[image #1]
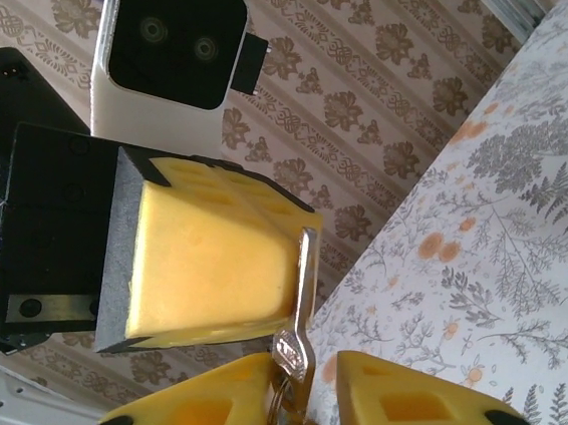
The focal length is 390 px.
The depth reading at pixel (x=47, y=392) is three hundred ninety-two millimetres.
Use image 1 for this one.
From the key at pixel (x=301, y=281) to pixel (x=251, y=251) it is twelve millimetres.
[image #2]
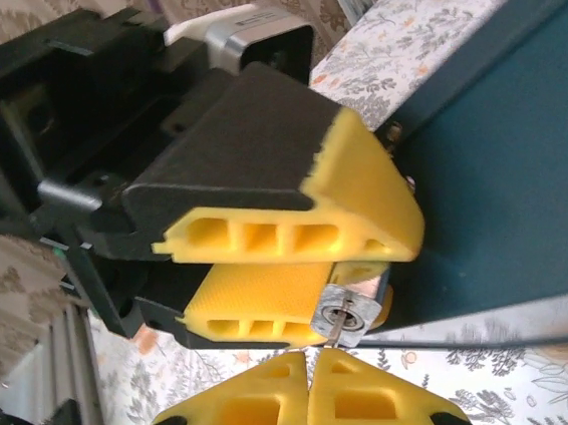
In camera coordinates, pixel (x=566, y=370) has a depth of one hundred ninety-eight millimetres.
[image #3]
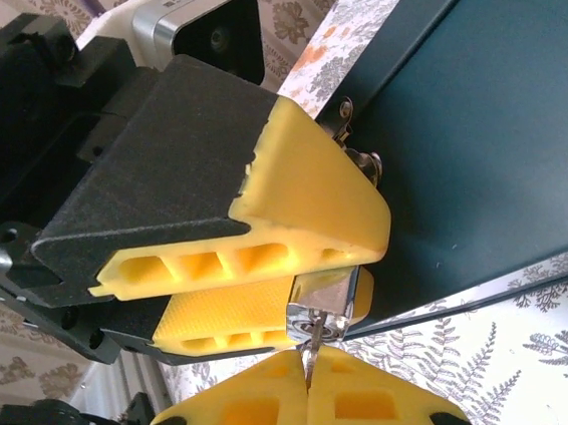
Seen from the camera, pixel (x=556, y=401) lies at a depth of one hundred seventy-seven millimetres.
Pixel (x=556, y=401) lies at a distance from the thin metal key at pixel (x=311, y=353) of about one hundred sixty-three millimetres.
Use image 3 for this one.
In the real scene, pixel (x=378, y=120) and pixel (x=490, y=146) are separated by thirty-five millimetres, point to point.
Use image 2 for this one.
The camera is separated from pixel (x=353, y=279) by ninety-seven millimetres.
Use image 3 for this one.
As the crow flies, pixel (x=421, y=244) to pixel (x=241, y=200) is fifty-two millimetres.
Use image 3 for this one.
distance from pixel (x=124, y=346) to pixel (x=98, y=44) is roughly eighty-six millimetres
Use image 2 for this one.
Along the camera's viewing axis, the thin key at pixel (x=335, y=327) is one hundred four millimetres out.
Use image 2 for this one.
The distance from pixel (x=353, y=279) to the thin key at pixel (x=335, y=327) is sixteen millimetres.
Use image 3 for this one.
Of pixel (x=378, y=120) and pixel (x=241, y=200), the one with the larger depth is pixel (x=378, y=120).
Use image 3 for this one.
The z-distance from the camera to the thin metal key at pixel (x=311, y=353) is eighty-eight millimetres.
